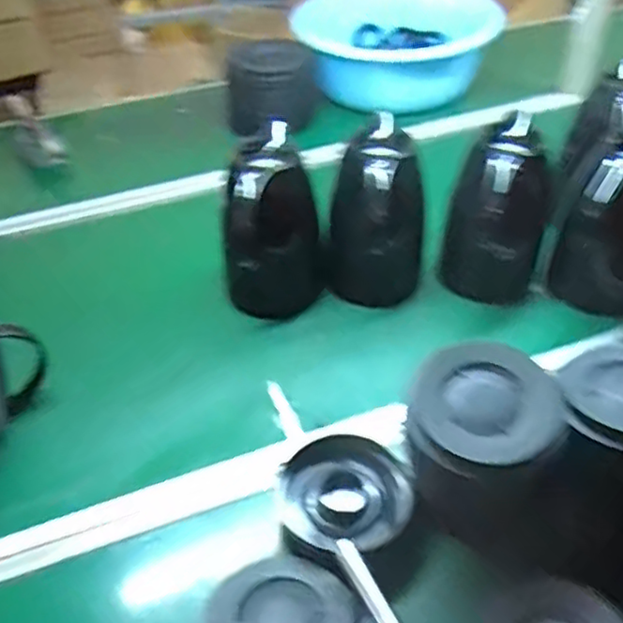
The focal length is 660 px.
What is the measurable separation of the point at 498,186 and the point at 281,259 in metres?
0.258

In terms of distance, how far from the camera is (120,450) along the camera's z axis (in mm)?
709

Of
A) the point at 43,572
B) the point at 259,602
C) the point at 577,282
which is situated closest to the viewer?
the point at 259,602

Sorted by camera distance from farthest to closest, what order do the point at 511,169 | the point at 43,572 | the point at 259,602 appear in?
the point at 511,169 > the point at 43,572 > the point at 259,602

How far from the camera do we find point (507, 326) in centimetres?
82.5

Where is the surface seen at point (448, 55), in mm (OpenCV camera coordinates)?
(248, -465, 1205)

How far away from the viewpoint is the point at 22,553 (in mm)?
608

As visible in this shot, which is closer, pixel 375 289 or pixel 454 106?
pixel 375 289

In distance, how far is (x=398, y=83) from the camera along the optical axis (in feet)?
4.036

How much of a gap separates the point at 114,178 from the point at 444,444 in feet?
2.834

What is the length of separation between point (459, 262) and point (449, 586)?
40.8 centimetres

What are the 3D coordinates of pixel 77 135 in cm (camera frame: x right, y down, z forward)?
(-37.8, -28.4, 106.5)

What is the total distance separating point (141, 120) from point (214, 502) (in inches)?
29.78

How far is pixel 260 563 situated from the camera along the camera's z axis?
56.7cm

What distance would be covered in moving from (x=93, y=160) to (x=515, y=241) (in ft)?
2.320

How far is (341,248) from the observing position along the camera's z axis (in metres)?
0.823

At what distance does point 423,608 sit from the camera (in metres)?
0.553

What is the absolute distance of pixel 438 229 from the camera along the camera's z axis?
2.755ft

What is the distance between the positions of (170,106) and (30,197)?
296 millimetres

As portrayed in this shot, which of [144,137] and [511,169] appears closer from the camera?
[511,169]

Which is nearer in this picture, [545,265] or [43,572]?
[43,572]

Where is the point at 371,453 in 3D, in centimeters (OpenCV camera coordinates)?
(5.7, 13.7, 64.2)

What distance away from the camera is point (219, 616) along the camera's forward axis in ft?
1.765
